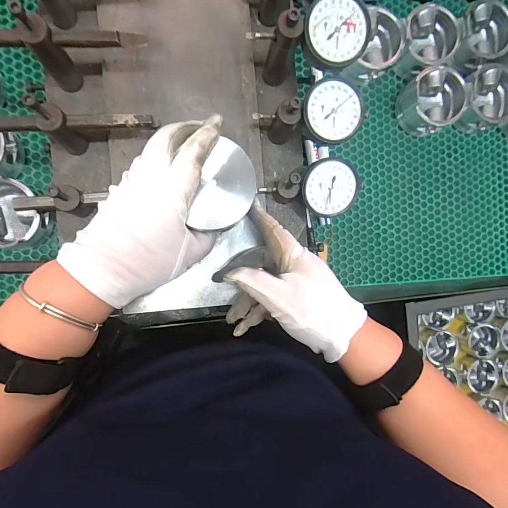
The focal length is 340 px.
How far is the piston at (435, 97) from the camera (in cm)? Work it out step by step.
Edge pixels: (396, 102), (467, 101)
Real span ≈ 9.9 cm
Span in the image = √((467 − 396)² + (102 − 101)²) = 71 px
Distance from the camera = focal length × real span / span in the image = 340 × 9.9 / 71 = 47.4 cm
